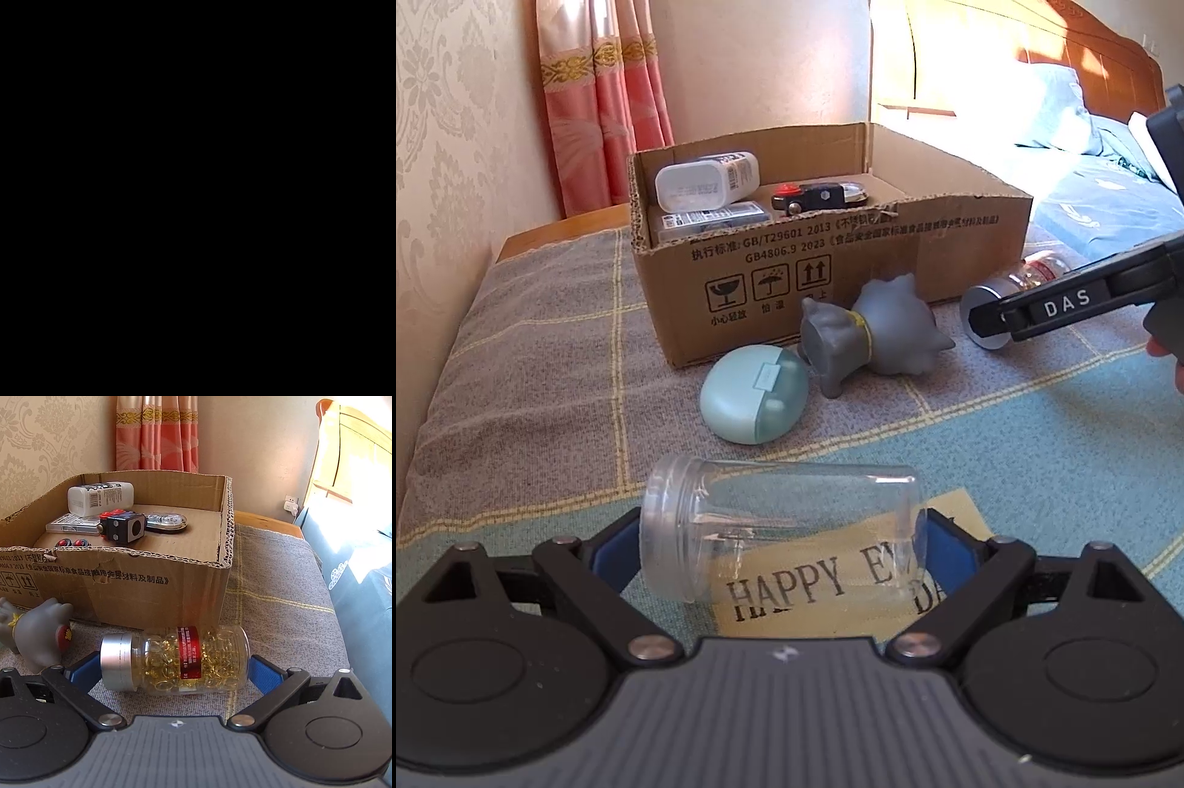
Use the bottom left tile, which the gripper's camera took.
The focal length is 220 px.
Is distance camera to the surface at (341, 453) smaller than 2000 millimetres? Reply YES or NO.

YES

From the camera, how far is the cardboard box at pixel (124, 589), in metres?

Around 0.15 metres

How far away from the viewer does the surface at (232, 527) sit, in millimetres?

Around 170 millimetres

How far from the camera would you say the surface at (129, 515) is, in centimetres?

Around 23 centimetres

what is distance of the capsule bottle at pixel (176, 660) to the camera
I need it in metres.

Around 0.12 metres

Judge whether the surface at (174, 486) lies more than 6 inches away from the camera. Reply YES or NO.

YES

